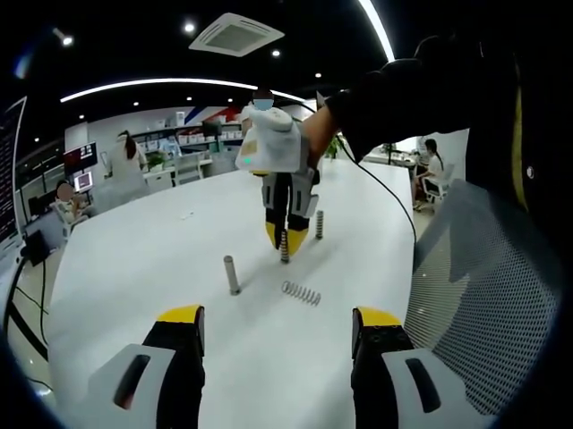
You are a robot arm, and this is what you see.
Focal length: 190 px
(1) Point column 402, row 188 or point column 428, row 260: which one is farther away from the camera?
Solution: point column 402, row 188
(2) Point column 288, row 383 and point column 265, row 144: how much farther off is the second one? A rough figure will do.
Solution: 5 centimeters
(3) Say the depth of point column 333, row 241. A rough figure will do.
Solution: 37 centimeters
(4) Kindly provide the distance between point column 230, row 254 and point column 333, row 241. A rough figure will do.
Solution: 20 centimeters
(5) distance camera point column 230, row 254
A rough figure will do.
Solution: 34 centimeters
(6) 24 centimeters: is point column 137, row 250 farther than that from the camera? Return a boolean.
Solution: true
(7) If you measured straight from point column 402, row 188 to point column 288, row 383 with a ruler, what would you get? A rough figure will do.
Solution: 92 centimeters
